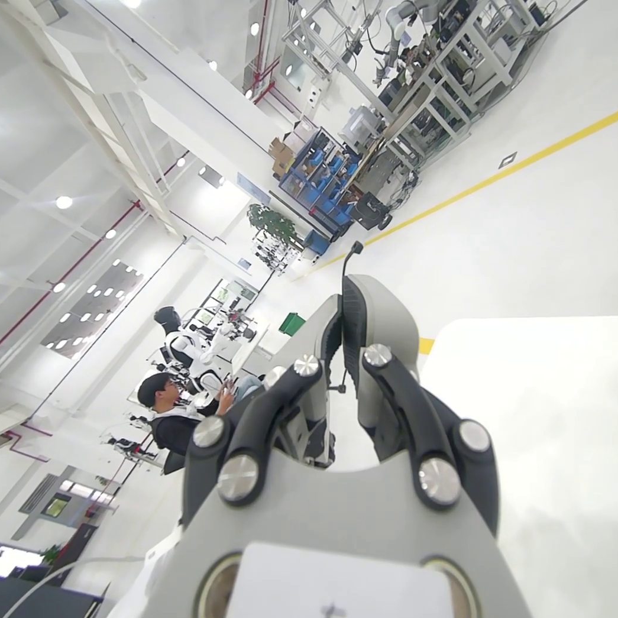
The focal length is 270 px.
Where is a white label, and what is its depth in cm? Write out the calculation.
Pixel: (283, 584)
Opposite edges: (235, 583), (448, 583)
Size in pixels = 448 - 235 = 213 px
Physical size ≈ 3.7 cm
Depth = focal length * physical size / size in pixels = 270 * 3.7 / 213 = 4.7 cm
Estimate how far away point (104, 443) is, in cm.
521.3
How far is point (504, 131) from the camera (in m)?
2.471
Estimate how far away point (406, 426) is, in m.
0.069
